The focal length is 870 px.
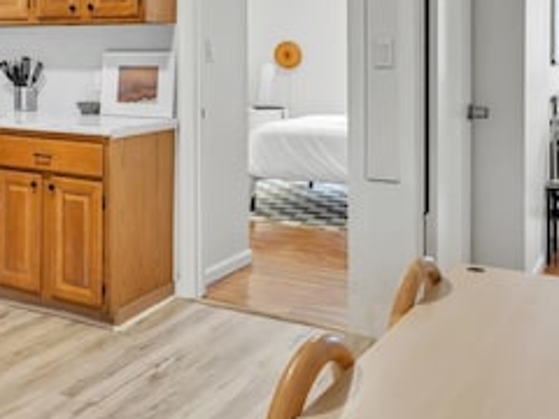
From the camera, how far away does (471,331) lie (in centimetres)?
150

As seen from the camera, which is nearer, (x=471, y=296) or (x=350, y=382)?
(x=350, y=382)

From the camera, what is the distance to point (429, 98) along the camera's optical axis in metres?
4.00

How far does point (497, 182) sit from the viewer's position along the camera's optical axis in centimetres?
491

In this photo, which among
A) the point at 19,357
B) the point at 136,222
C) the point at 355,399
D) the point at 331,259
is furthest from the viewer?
the point at 331,259

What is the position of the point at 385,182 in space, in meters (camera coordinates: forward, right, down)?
(4.02, 0.45, -0.12)

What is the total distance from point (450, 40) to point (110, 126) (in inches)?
63.3

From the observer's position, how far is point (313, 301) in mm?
4560

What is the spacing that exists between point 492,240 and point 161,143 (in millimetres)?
1858

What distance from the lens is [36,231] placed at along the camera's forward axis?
4085 millimetres

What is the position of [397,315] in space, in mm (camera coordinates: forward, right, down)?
(1600, 196, 184)

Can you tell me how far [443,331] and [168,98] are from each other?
10.3ft

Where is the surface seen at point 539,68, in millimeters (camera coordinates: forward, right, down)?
(5348, 1438, -810)

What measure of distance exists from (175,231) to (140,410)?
5.21 ft

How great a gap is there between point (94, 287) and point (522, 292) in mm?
2547

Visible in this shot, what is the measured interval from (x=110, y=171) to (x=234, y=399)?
4.10 ft

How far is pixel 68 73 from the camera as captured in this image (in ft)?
15.5

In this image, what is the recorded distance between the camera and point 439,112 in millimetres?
4039

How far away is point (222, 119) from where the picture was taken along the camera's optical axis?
4.89 metres

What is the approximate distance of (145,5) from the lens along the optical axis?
4123 mm

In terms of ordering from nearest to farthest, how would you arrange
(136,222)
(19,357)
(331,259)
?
(19,357), (136,222), (331,259)

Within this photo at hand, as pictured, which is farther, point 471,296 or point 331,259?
point 331,259

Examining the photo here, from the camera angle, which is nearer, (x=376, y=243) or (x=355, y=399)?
(x=355, y=399)
